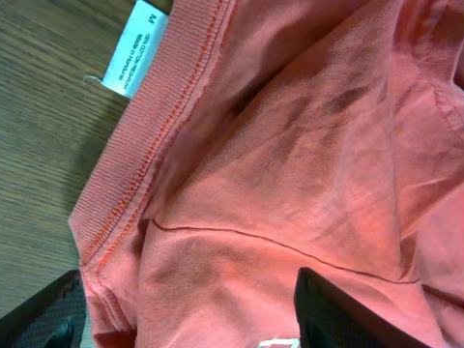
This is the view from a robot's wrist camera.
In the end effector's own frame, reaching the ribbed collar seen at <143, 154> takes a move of 0.020 meters to the left, 0.021 meters up and 0.053 meters forward.
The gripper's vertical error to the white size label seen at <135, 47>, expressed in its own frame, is 0.063 meters up.
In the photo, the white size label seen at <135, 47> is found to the left of the gripper.
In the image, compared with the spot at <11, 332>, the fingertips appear higher.
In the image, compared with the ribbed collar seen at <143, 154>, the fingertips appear lower.
